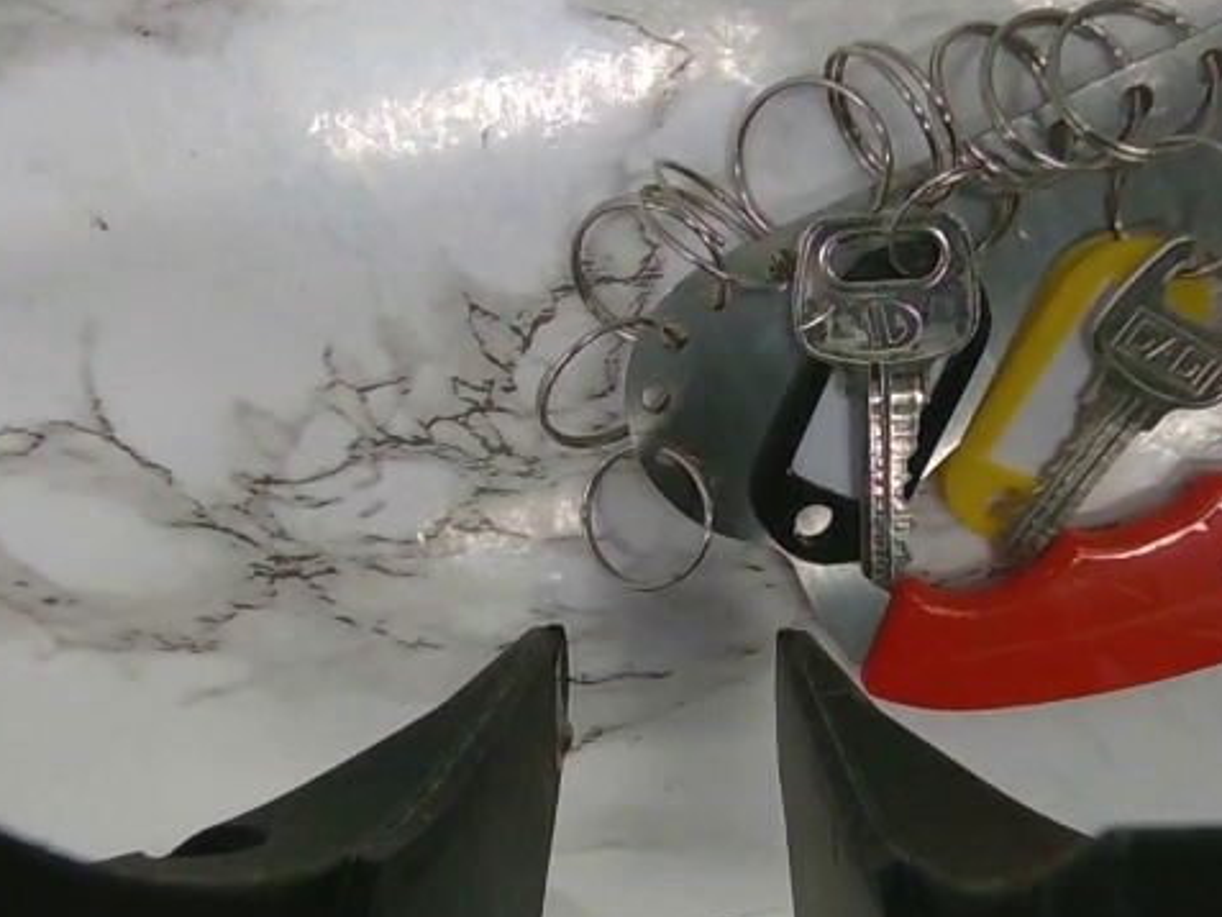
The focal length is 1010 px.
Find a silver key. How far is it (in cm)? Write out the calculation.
Pixel: (885, 331)
Edge pixels: (886, 226), (886, 585)
Span in the image = 585 - 226 = 359 px
True span: about 5.3 cm
Distance = focal length * true span / span in the image = 1010 * 5.3 / 359 = 14.9 cm
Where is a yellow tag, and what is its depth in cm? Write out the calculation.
Pixel: (1026, 416)
Edge pixels: (966, 524), (1119, 240)
Span in the image = sqrt((1119 - 966)^2 + (524 - 240)^2) = 323 px
True span: about 4.5 cm
Distance = focal length * true span / span in the image = 1010 * 4.5 / 323 = 14.1 cm
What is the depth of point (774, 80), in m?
0.137
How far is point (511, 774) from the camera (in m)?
0.107
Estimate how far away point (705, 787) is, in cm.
17.9
